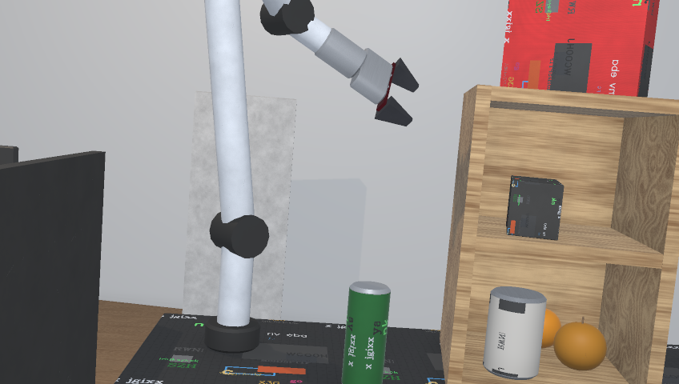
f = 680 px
Can you tell me which is farther away, the can seen at (514, 333) or the spot at (391, 328)?
Answer:
spot at (391, 328)
For my depth test, please say which of the spot at (611, 132) and the box seen at (534, 207) is the farther object.
Answer:
spot at (611, 132)
Which object has the greater depth, the spot at (633, 6) or the spot at (668, 367)?
Answer:
spot at (668, 367)
Distance from the can seen at (514, 333) to the box seen at (534, 207) (inches)?
Answer:
6.6
